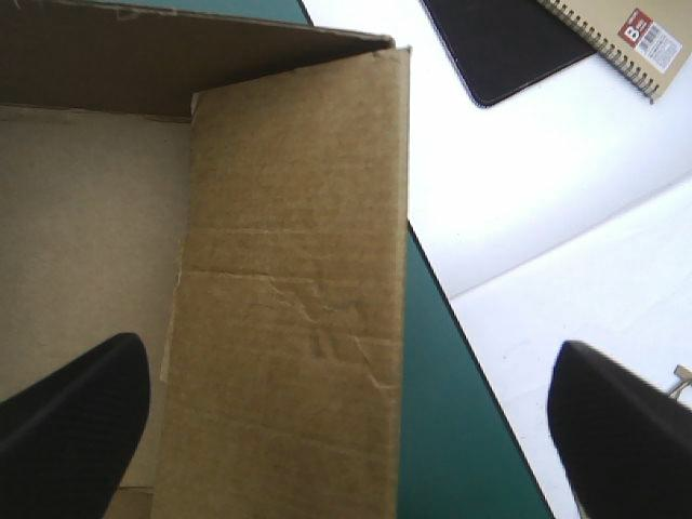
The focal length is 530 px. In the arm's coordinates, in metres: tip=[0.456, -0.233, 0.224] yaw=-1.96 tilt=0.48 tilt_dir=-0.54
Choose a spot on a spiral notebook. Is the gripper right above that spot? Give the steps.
Spiral notebook: pixel (616, 37)
Where the gripper would land: (315, 318)
Offset right in the image ~ 0.240 m
Offset up in the image ~ 0.230 m
Image right, in the arm's axes = (cos(yaw), sin(yaw)) = (cos(-1.96), sin(-1.96)) = (-0.379, -0.925)
Image up, in the arm's axes = (-sin(yaw), cos(yaw)) = (0.925, -0.379)
Move = offset right * image right + offset up * image up = 0.240 * (-0.379, -0.925) + 0.230 * (0.925, -0.379) = (0.122, -0.309) m
Goal = tip + move = (0.456, -0.233) + (0.122, -0.309) = (0.578, -0.542) m
Length of the move = sqrt(0.122**2 + (-0.309)**2) = 0.332 m
Lined up (within 0.02 m)? 0.332 >= 0.02, so no
